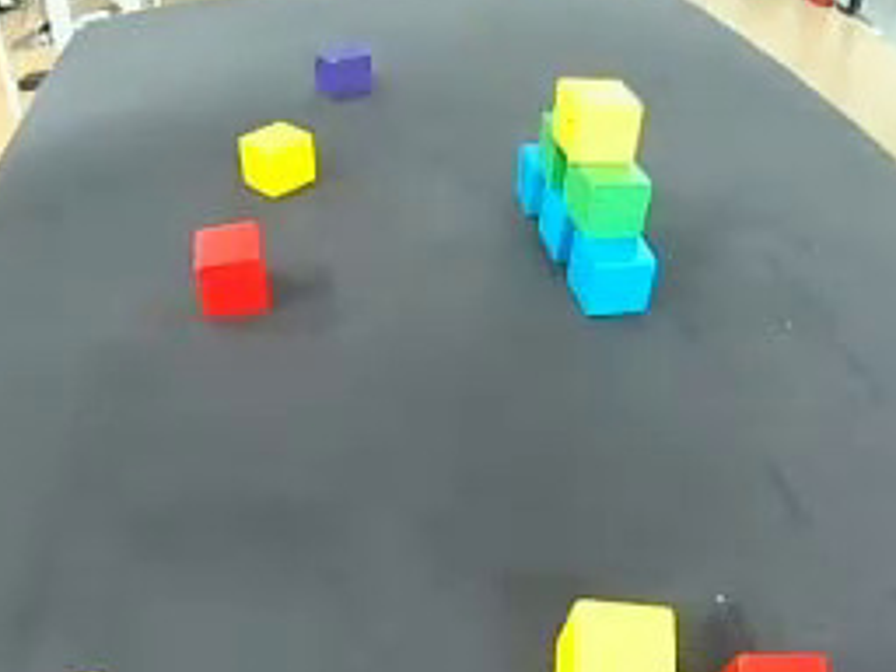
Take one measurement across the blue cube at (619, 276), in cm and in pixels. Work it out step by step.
Real span ≈ 4.0 cm
Endpoints: (568, 276), (656, 276)
Span in the image = 656 - 568 = 88 px
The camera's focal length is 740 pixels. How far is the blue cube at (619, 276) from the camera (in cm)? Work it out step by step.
Distance = focal length * real span / span in the image = 740 * 4.0 / 88 = 33.6 cm
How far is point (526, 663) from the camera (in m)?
0.22
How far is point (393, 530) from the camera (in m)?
0.26
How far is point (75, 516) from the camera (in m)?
0.26
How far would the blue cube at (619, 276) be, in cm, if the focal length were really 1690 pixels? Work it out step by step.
Distance = focal length * real span / span in the image = 1690 * 4.0 / 88 = 76.8 cm
